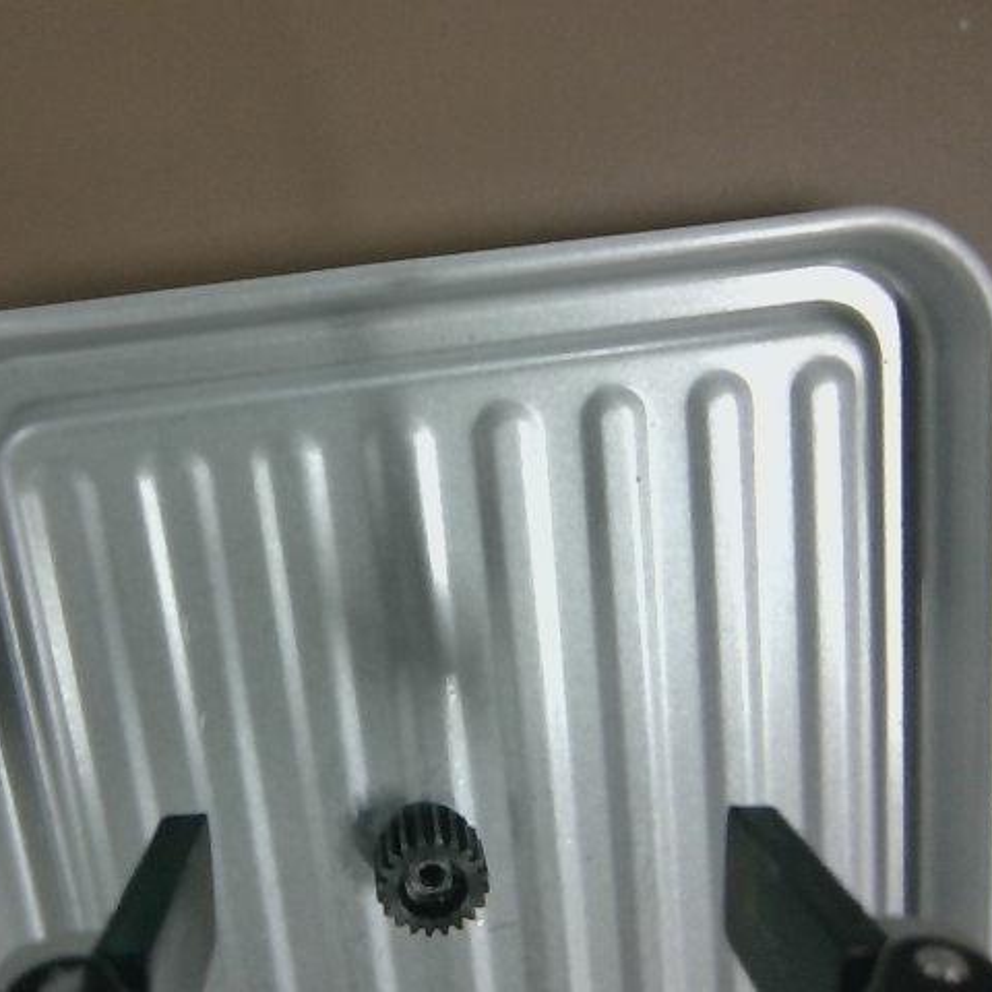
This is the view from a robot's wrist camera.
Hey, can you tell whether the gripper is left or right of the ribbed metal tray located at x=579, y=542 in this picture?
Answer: left
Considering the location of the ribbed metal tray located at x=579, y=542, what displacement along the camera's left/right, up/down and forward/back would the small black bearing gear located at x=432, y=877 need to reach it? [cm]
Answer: 2.8 right, 6.5 up and 0.3 back
